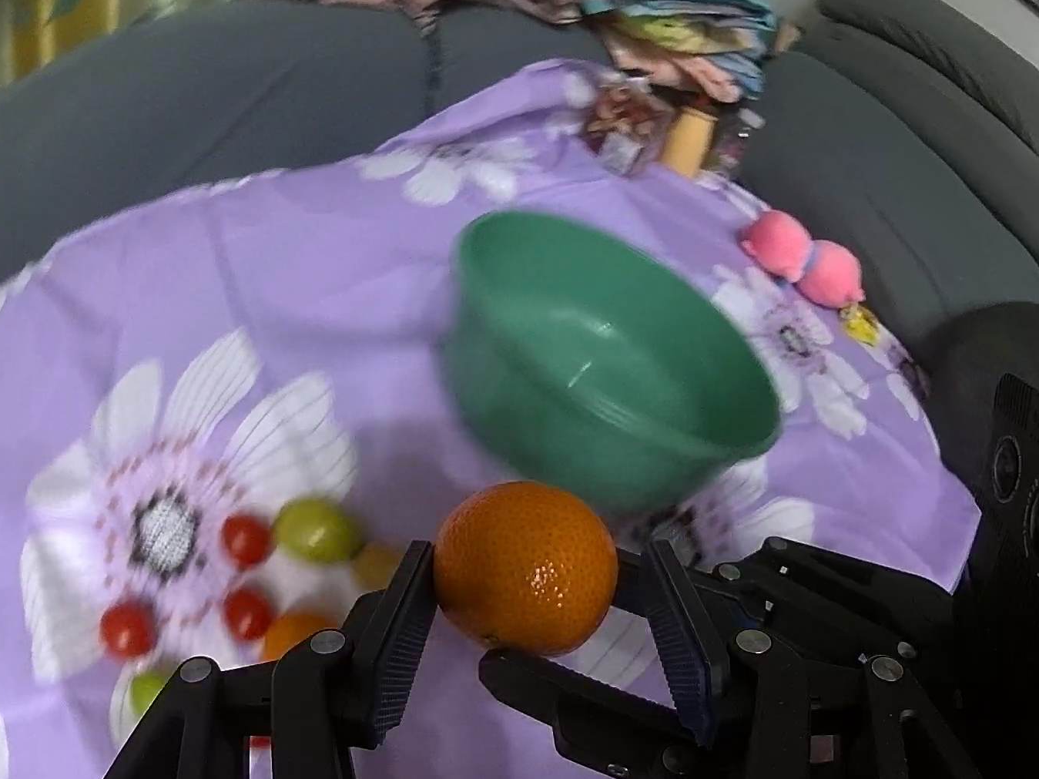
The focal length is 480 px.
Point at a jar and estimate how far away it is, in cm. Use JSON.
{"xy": [689, 134], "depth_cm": 61.9}
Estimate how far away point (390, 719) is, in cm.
7.1
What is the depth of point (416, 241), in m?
0.372
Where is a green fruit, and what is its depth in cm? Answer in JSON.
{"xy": [316, 528], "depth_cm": 20.2}
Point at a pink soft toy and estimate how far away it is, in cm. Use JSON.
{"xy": [806, 261], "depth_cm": 52.5}
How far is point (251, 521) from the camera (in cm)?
20.2
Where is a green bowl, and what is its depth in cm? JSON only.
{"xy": [608, 363], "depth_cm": 34.8}
